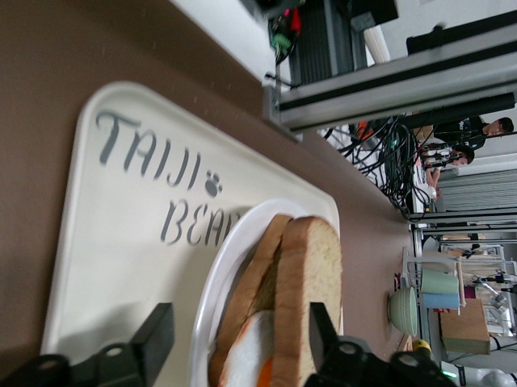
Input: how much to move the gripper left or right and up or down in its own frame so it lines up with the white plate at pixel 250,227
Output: Shift 0.3 centimetres right and 3.5 centimetres up.
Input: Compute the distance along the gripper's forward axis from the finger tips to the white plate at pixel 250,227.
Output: About 6.5 centimetres along the axis.
